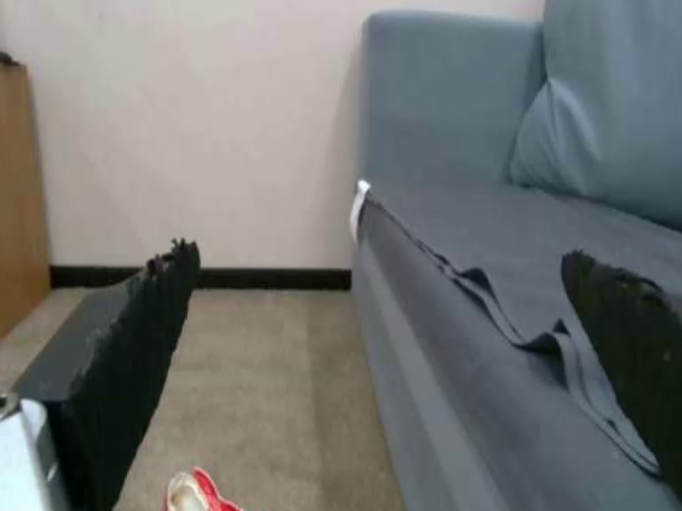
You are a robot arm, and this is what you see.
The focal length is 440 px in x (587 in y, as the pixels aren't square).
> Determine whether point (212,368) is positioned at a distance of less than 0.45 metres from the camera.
No.
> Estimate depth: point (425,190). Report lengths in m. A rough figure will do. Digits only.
0.87
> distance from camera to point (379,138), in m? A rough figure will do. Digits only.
1.07
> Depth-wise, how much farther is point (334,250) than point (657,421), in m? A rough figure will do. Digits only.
1.21
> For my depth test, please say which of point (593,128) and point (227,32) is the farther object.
point (227,32)
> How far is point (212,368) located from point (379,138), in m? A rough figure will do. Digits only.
0.56
